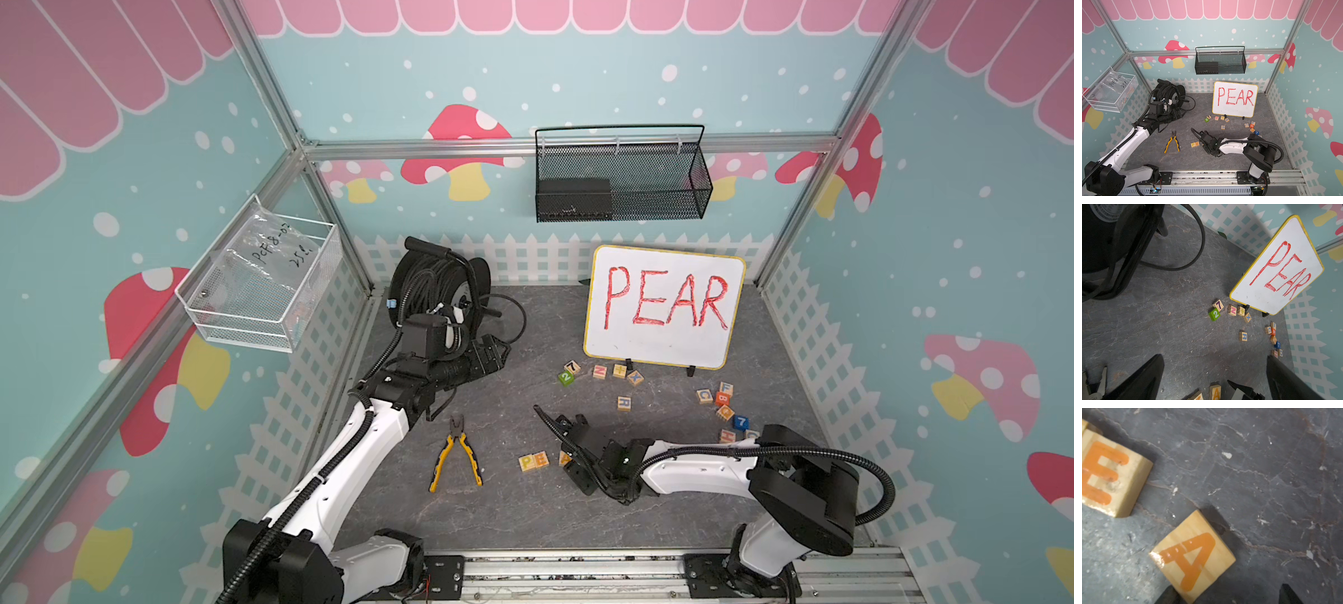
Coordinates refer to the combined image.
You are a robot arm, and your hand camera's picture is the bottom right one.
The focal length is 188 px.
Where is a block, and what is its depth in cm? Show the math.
Pixel: (1193, 557)
Opposite edges: (1171, 532), (1214, 580)
Apparent span = sqrt((1214 - 1171)^2 + (580 - 532)^2) = 64 px
Real span: about 3.0 cm
Depth = focal length * real span / apparent span = 188 * 3.0 / 64 = 8.8 cm
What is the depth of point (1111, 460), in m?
0.09
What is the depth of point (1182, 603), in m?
0.10
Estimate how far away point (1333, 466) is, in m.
0.12
